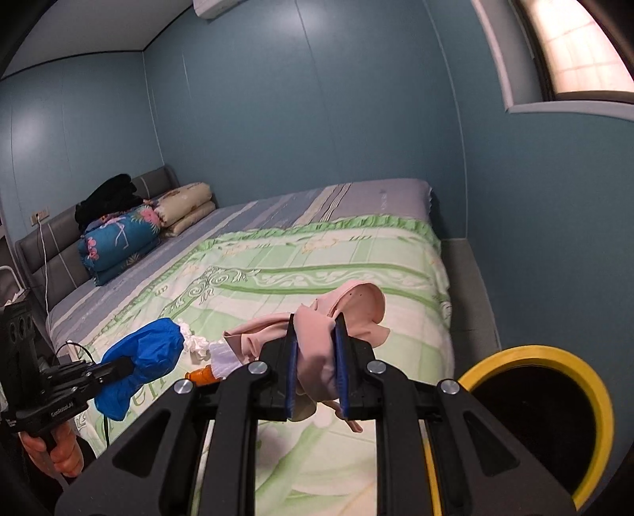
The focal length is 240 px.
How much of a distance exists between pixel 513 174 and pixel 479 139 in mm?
428

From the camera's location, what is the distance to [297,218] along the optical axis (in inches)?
46.88

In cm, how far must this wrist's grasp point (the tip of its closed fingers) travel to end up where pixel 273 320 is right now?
2.5

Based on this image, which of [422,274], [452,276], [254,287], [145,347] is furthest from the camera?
[452,276]

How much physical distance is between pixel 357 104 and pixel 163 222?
1.59 m

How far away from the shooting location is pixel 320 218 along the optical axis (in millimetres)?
1070

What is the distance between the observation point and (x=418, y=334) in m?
0.35

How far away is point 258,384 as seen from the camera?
2.90 inches

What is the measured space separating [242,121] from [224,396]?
2009 millimetres

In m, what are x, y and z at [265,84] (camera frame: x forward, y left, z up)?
(1.433, 0.375, 1.273)

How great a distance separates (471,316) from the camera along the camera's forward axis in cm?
93.0

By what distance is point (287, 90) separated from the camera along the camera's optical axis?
141.2cm

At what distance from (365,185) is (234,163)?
44.49 inches

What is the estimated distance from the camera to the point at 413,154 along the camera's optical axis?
136.9cm

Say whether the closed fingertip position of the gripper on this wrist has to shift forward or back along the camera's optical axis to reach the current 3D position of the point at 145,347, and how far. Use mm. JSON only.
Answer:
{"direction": "forward", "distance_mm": 36}

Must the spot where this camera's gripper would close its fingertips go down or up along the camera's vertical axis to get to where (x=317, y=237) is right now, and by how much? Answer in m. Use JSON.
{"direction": "up", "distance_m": 0.099}

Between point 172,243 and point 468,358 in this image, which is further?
point 172,243

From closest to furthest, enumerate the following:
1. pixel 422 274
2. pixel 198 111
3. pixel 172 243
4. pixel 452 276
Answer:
pixel 422 274 < pixel 452 276 < pixel 172 243 < pixel 198 111

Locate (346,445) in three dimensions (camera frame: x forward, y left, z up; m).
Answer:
(0.213, -0.034, -0.210)

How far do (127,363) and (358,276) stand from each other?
0.44 meters

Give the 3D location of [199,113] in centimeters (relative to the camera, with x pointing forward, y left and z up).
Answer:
(171.2, 104.7, 129.2)

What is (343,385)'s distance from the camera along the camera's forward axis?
0.247 ft

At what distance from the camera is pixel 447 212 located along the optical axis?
1.47 metres

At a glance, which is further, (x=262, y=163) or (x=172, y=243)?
(x=262, y=163)

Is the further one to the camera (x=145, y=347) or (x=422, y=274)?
(x=422, y=274)

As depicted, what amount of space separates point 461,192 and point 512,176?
835mm

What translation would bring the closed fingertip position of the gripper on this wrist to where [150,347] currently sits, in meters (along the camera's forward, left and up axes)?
(0.037, 0.146, -0.041)
